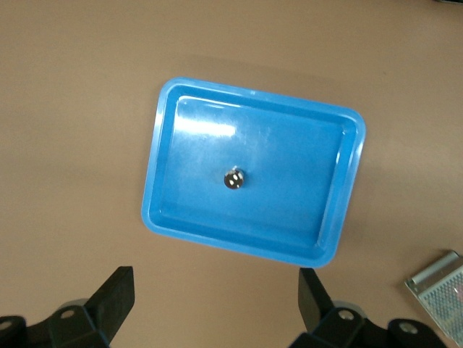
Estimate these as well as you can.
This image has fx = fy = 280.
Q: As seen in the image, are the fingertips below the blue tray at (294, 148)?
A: yes
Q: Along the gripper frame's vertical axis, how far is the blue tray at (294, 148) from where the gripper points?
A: 8.2 cm up
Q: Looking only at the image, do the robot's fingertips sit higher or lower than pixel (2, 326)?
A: higher
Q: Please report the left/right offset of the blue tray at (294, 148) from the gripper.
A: 11.3 cm right
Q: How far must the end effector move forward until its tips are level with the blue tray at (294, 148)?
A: 31.9 cm
